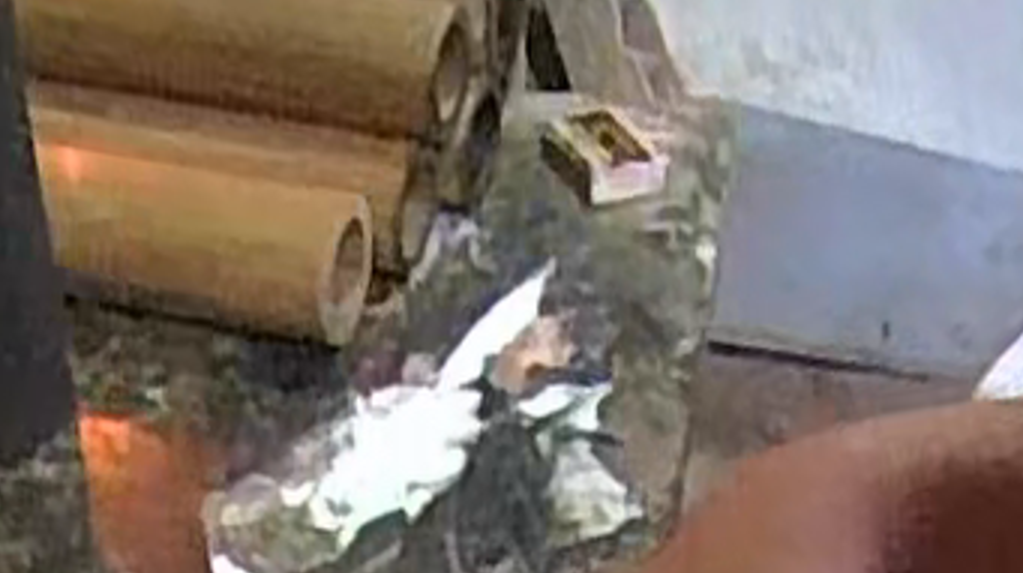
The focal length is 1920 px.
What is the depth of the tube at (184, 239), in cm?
72.0
